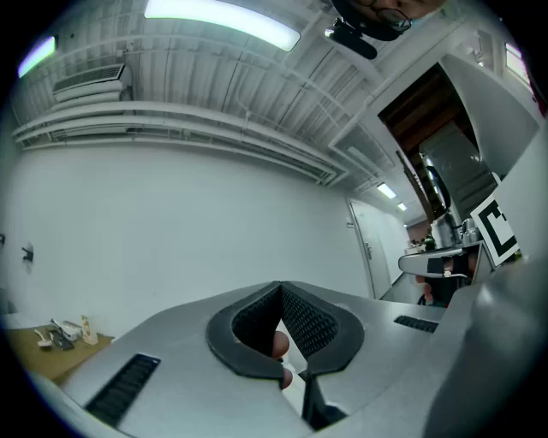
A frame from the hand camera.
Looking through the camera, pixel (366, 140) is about 1.6 meters away.
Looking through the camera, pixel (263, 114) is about 1.3 meters away.
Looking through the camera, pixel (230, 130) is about 1.2 meters away.
